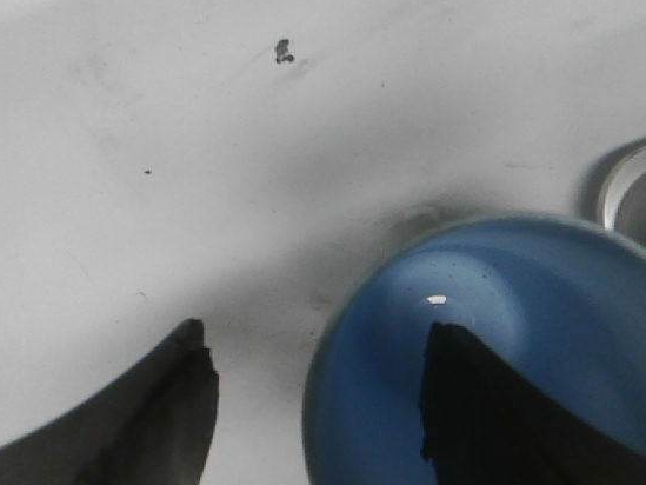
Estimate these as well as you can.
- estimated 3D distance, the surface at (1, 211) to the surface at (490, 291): 6.1 inches
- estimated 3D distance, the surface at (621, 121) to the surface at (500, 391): 4.9 inches
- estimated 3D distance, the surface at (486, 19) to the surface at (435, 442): 5.1 inches
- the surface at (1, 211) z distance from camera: 7.3 inches
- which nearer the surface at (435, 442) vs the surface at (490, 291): the surface at (435, 442)
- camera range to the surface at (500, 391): 3.6 inches
